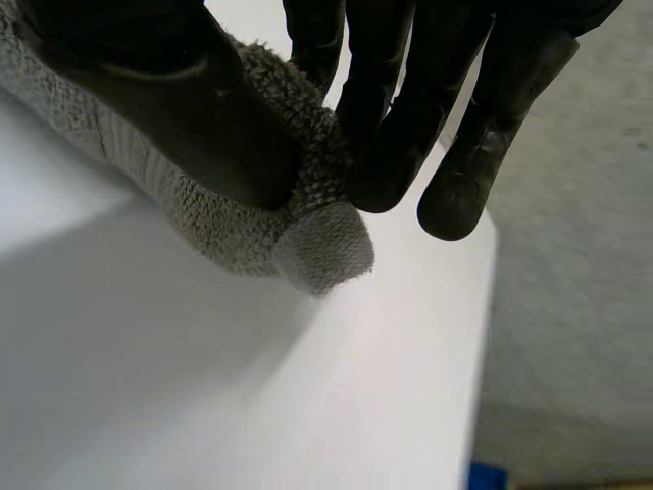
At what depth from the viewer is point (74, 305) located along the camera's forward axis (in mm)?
158

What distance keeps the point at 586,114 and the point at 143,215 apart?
0.57m

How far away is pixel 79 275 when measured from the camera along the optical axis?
16.2cm

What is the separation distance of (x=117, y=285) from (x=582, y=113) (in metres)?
0.59

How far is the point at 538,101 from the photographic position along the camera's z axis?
545mm

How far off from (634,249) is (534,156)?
194 millimetres

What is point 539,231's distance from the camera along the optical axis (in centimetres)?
61.7

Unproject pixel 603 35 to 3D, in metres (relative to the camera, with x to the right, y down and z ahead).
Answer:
(0.345, -0.254, 0.489)

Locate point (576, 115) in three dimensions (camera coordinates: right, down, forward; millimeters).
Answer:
(341, -169, 534)

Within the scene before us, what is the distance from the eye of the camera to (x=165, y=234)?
19.3cm

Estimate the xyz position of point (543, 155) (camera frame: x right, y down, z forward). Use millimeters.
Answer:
(315, -123, 571)

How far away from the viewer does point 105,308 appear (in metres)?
0.17

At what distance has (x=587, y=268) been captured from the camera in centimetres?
60.9

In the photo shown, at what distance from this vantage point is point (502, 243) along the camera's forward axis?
25.32 inches

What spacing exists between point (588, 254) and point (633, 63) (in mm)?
263

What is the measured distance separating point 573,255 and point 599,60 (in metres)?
0.27

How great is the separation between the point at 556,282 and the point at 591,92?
0.944 feet

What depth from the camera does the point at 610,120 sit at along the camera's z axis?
520 mm
